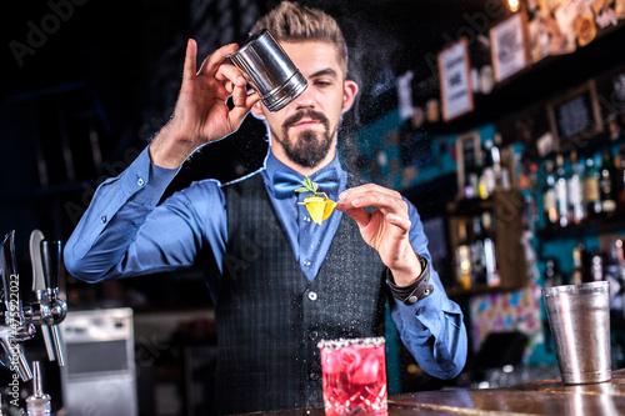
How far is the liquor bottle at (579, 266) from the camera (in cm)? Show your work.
Opposite edges: (580, 243), (580, 283)
Real size ≈ 22.3 cm
Apparent size = 283 − 243 = 40 px
Focal length ≈ 660 px
Depth = focal length × real size ÷ apparent size = 660 × 22.3 ÷ 40 = 367.9 cm
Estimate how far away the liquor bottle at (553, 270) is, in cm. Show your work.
Opposite edges: (550, 257), (554, 286)
Real size ≈ 17.0 cm
Apparent size = √((554 − 550)² + (286 − 257)²) = 29 px
Depth = focal length × real size ÷ apparent size = 660 × 17.0 ÷ 29 = 386.9 cm
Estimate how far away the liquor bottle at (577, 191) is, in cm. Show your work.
Opposite edges: (571, 151), (579, 223)
Real size ≈ 38.1 cm
Apparent size = √((579 − 571)² + (223 − 151)²) = 72 px
Depth = focal length × real size ÷ apparent size = 660 × 38.1 ÷ 72 = 349.2 cm
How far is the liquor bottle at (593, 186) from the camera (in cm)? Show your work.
Opposite edges: (589, 157), (593, 214)
Real size ≈ 29.4 cm
Apparent size = √((593 − 589)² + (214 − 157)²) = 57 px
Depth = focal length × real size ÷ apparent size = 660 × 29.4 ÷ 57 = 340.4 cm
